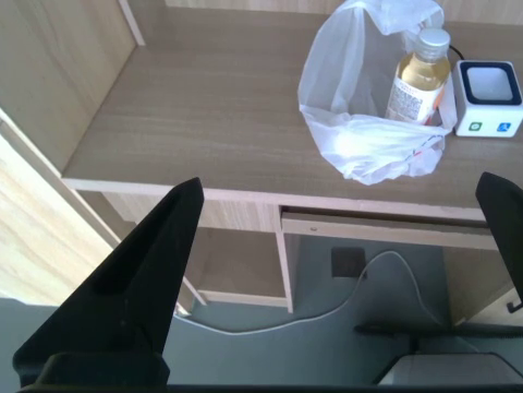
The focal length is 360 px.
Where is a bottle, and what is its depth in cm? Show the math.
Location: (422, 72)
Opposite edges: (410, 121), (433, 28)
Size in pixels = √((433 − 410)² + (121 − 28)²) = 96 px
Physical size ≈ 11.5 cm
Distance from the camera = focal length × physical size ÷ size in pixels = 360 × 11.5 ÷ 96 = 43.1 cm
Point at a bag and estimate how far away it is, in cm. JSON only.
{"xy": [378, 149], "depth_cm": 47.1}
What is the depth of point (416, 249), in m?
1.228
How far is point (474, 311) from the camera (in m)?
0.945
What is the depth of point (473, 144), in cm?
56.9
